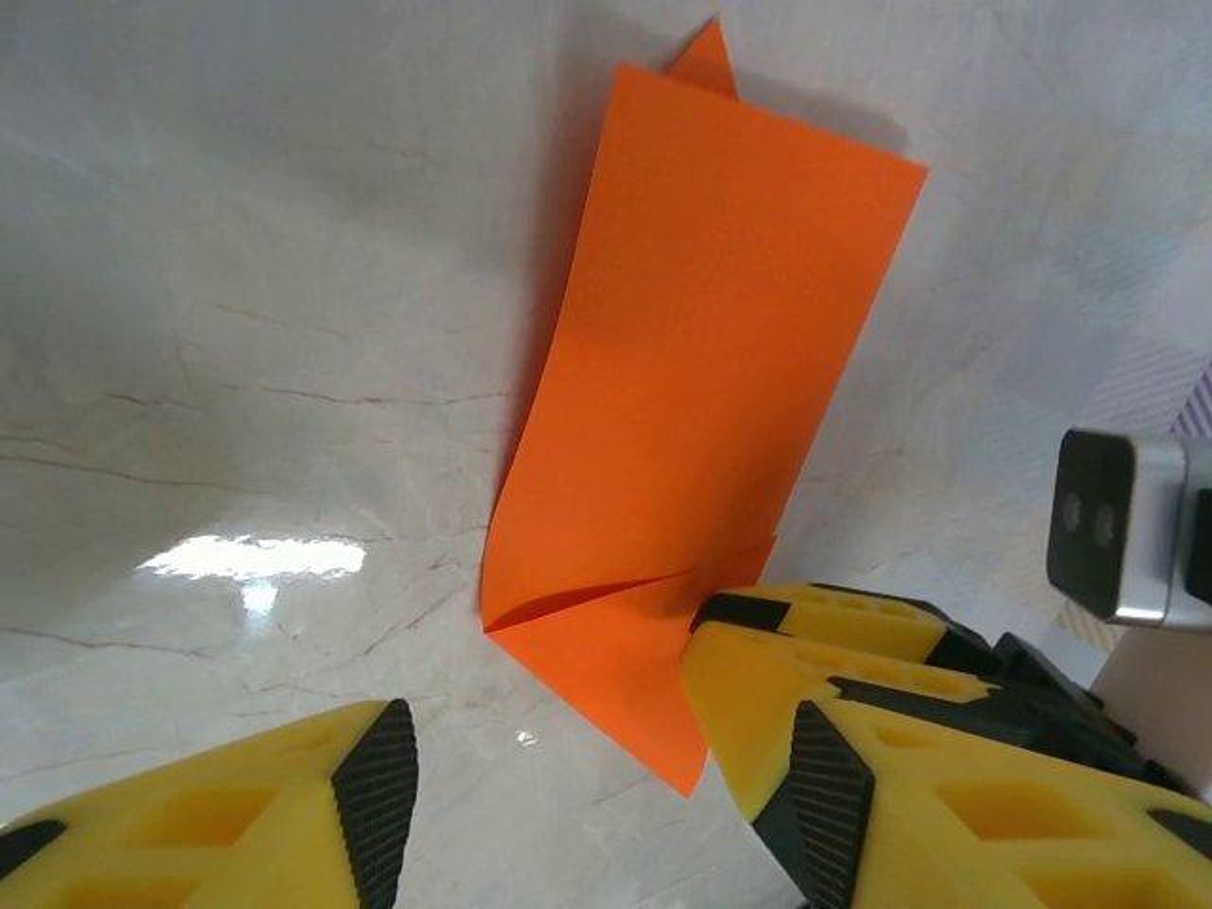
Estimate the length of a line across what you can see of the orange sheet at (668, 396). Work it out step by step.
True size: about 12.9 cm
Edge pixels: (557, 692), (774, 116)
Size in pixels = sqrt((774 - 557)^2 + (692 - 116)^2) = 616 px
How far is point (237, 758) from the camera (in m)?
0.075
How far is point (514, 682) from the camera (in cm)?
16.2
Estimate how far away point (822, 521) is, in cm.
23.0
